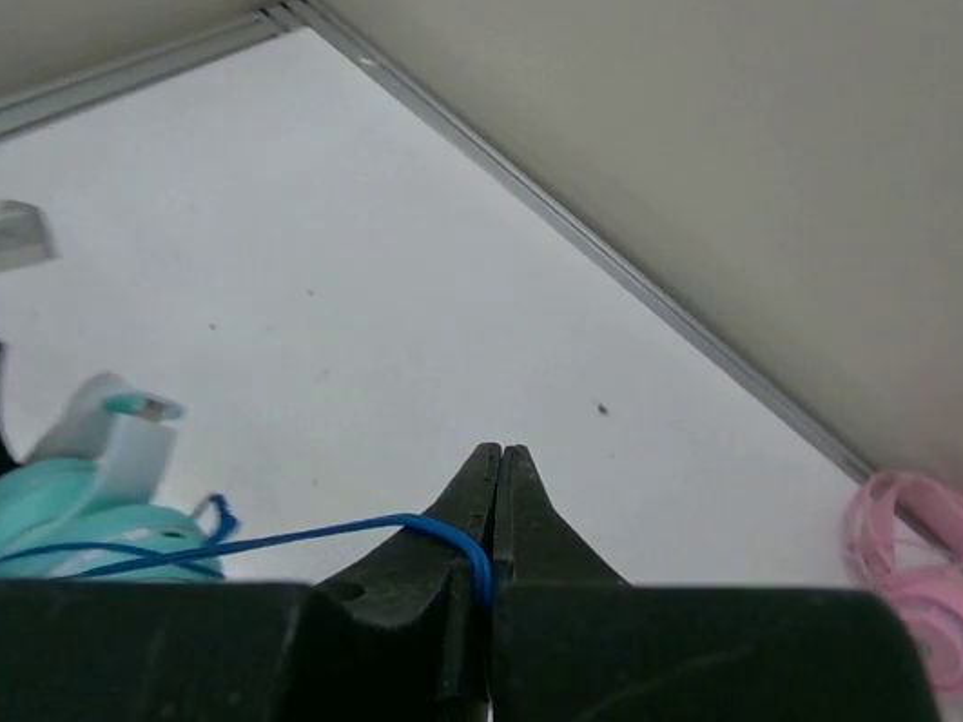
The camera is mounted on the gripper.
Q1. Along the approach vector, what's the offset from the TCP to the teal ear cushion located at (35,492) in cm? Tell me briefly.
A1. The teal ear cushion located at (35,492) is 7.4 cm ahead.

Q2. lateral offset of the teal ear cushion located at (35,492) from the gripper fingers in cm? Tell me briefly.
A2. 21.0 cm left, more or less.

